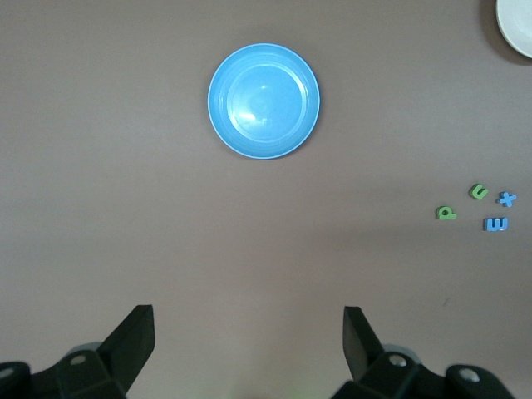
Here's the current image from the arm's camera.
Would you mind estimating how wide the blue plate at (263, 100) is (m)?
0.201 meters
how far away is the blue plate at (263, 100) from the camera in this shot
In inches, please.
23.1 inches
